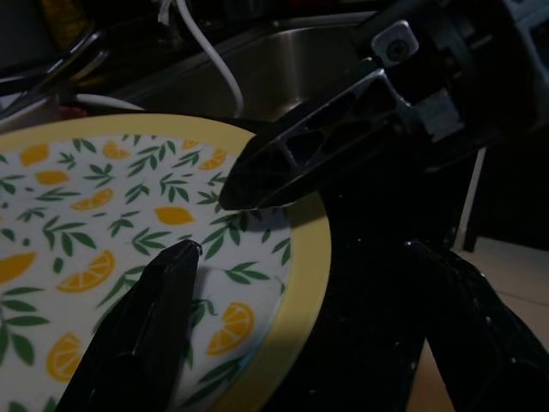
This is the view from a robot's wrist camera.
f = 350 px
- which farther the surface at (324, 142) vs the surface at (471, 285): the surface at (324, 142)
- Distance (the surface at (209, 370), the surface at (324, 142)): 76 mm
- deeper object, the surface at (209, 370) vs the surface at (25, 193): the surface at (25, 193)
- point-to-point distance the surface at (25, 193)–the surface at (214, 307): 125 mm
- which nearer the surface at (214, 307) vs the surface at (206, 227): the surface at (214, 307)
